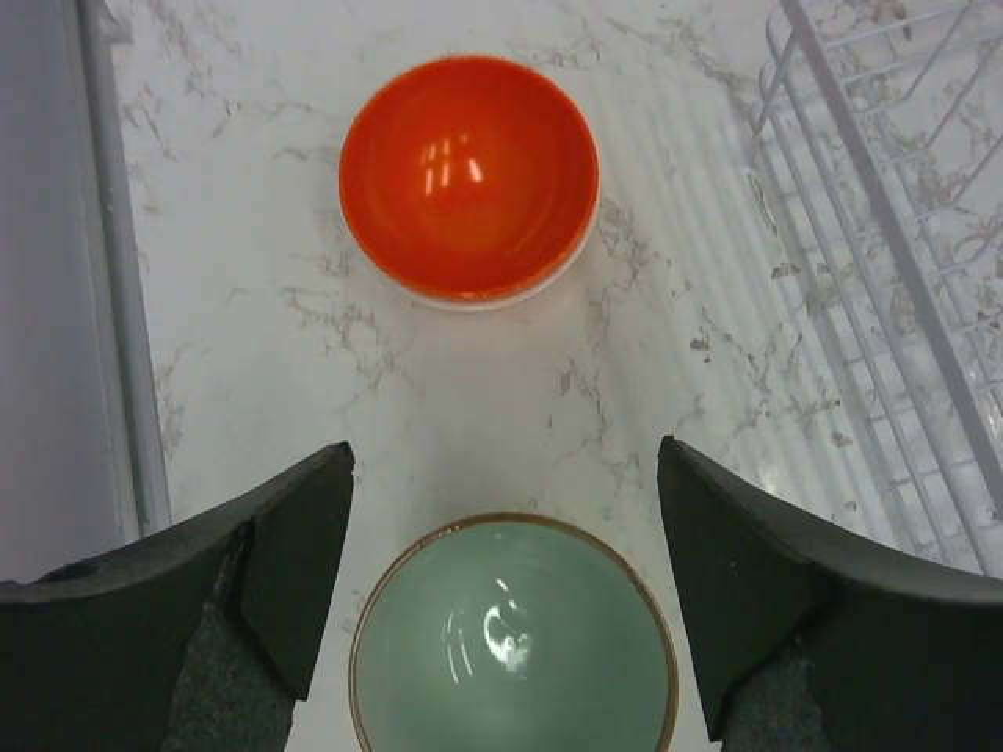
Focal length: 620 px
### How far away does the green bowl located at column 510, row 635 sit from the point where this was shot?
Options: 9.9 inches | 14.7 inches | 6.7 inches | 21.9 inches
9.9 inches

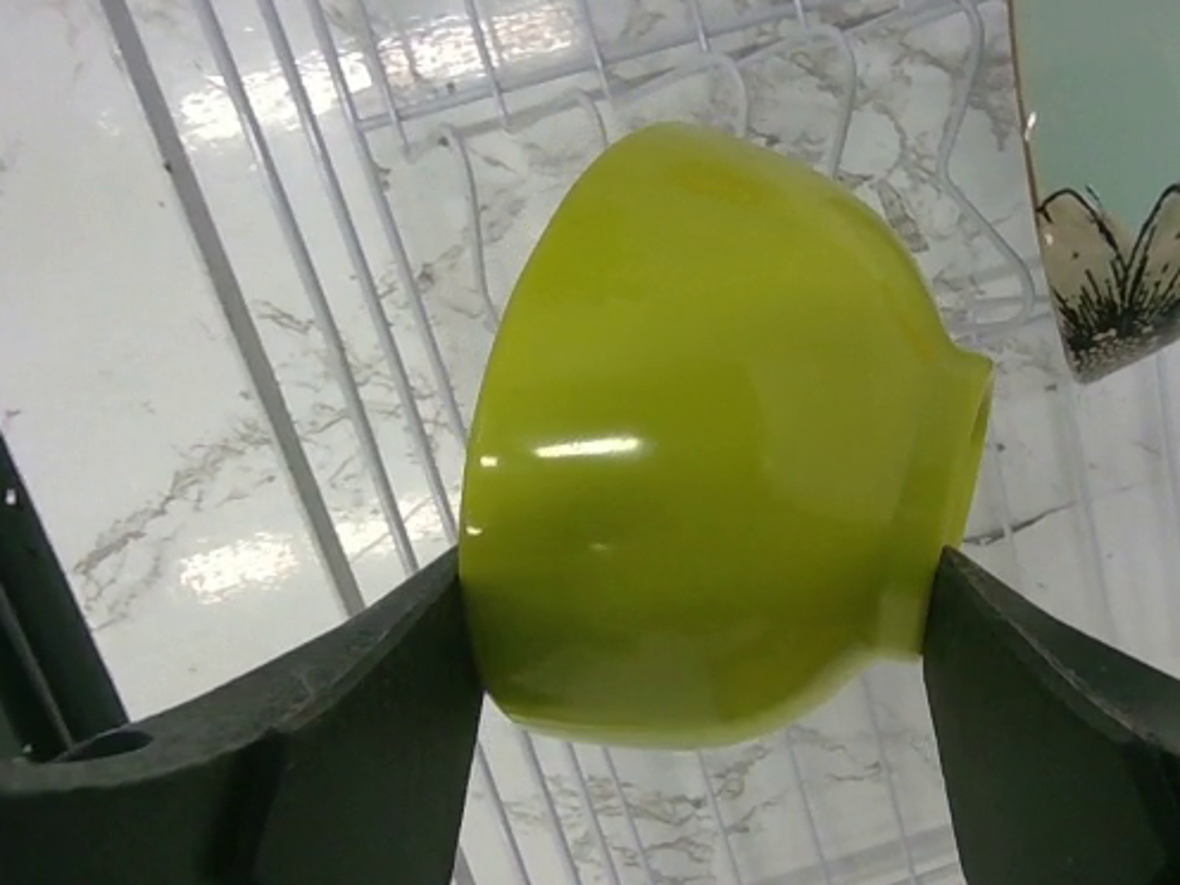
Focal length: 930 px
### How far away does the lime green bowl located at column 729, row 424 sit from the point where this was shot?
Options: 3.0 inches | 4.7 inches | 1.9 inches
4.7 inches

